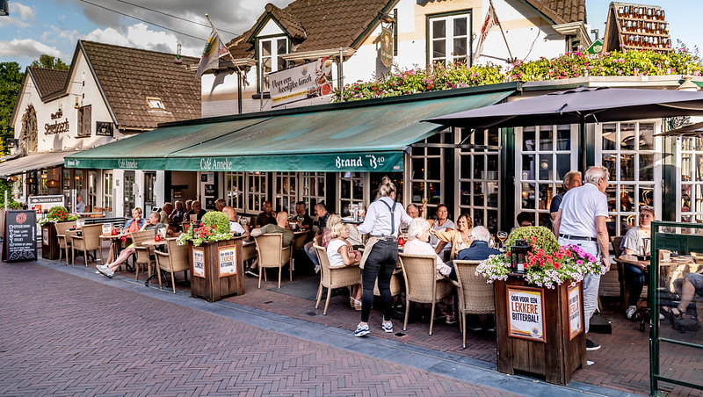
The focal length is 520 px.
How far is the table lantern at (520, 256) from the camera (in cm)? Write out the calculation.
Edges: (523, 239), (514, 273)
Physical size: about 32.3 cm
Size in pixels = sqrt((523 - 514)^2 + (273 - 239)^2) = 35 px
Depth = focal length * physical size / size in pixels = 520 * 32.3 / 35 = 479.9 cm
